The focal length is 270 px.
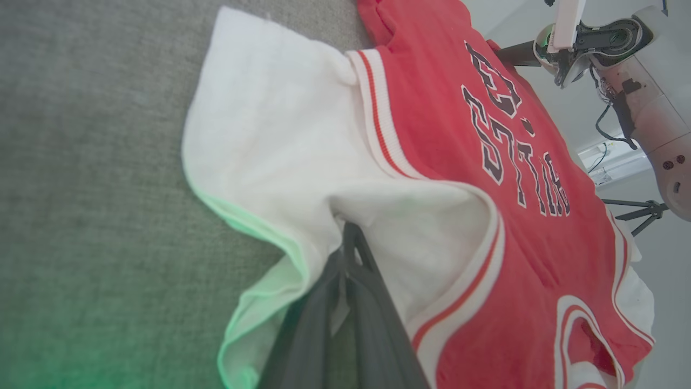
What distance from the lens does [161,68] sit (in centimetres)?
6.9

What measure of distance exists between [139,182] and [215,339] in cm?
4.1

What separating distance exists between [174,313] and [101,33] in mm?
70

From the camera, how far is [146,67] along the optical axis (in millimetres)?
66

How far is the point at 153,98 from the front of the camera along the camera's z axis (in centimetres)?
6.6

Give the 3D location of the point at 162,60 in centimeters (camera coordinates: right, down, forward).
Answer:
(-4.9, -3.4, 6.9)

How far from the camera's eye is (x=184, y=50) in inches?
2.89

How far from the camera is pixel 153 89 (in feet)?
0.217

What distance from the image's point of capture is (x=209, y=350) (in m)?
0.060

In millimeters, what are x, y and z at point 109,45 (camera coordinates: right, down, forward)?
(-58, -35, 62)

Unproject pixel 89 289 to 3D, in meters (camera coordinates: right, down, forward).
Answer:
(-0.051, 0.020, 0.050)

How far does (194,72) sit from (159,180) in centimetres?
3.3

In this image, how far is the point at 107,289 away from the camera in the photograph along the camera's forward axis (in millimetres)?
52

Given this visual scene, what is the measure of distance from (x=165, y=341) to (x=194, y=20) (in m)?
0.087

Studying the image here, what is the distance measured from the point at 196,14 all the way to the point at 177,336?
89 millimetres

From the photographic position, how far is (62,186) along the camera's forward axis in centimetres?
5.1

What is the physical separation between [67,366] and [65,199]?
3.2cm

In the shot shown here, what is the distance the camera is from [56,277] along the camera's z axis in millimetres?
47
